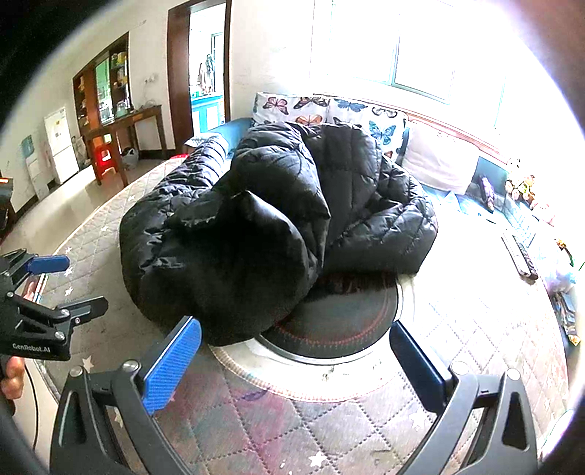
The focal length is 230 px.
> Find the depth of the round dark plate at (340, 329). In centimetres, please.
25.0 centimetres
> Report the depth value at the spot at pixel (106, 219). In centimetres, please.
40.6 centimetres
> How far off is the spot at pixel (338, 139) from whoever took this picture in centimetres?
29.4 centimetres
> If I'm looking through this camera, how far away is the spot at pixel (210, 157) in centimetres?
48.0 centimetres
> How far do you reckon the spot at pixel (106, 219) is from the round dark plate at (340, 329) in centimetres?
55.3 centimetres
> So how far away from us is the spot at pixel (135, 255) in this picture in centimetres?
20.1 centimetres
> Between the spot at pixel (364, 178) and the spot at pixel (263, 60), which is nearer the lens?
The spot at pixel (364, 178)
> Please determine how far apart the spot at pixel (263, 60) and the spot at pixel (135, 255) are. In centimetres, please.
215.2 centimetres
